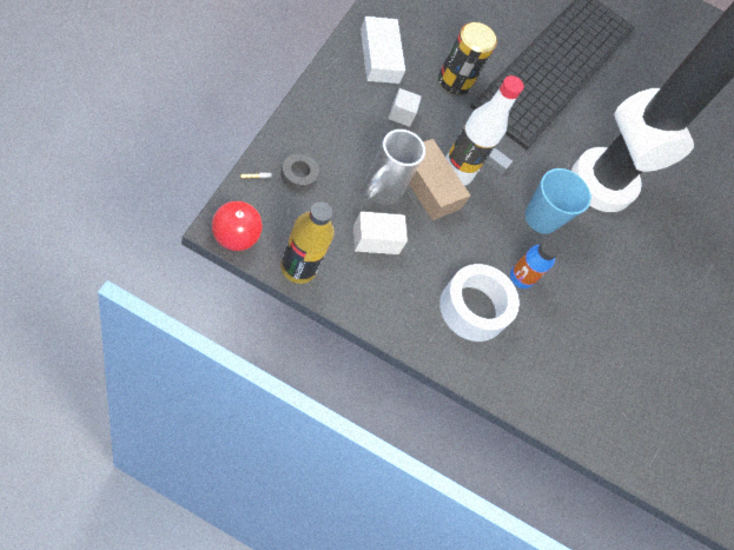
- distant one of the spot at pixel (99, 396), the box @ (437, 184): The spot at pixel (99, 396)
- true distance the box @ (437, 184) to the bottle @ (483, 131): 0.12m
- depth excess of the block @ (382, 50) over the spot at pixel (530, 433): 0.22m
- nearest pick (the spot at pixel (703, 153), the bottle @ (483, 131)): The bottle @ (483, 131)
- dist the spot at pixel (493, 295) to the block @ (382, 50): 0.49m
